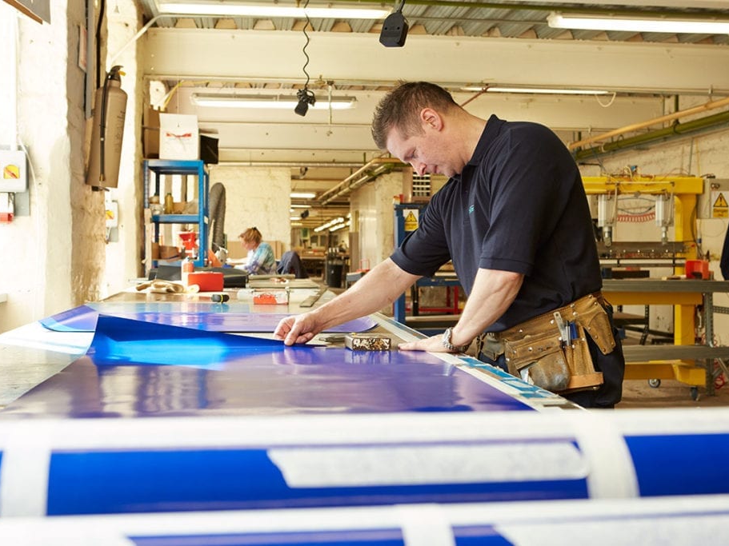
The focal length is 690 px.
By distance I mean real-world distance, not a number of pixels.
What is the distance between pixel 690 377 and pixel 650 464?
20.1 ft

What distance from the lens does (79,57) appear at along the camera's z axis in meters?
4.03

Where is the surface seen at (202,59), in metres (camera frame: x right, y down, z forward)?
(-1.56, -2.05, 6.61)

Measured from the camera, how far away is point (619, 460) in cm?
62

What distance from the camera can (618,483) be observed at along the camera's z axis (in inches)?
24.3

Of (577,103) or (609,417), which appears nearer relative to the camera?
(609,417)

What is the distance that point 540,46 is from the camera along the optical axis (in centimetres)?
691

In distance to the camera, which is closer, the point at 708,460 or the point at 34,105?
the point at 708,460

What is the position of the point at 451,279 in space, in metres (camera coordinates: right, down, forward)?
(0.81, 0.06, 6.35)

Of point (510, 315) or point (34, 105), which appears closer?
point (510, 315)

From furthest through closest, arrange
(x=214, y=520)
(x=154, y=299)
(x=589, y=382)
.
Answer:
(x=154, y=299), (x=589, y=382), (x=214, y=520)

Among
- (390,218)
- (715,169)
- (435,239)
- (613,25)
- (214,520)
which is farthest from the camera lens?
(390,218)

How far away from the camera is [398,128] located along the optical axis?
2.00 m

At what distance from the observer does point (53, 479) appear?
22.6 inches

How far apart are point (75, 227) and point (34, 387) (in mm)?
3019

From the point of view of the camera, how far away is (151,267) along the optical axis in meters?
6.31

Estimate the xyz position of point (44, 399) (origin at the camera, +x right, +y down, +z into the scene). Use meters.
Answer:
(-0.50, 0.20, 1.08)

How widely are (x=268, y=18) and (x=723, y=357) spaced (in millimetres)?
5480

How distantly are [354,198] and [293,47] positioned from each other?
1303 cm

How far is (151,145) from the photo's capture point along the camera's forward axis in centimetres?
624

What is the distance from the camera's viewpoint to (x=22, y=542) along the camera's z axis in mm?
511

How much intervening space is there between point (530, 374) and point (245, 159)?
13007mm

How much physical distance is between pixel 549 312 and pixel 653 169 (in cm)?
995
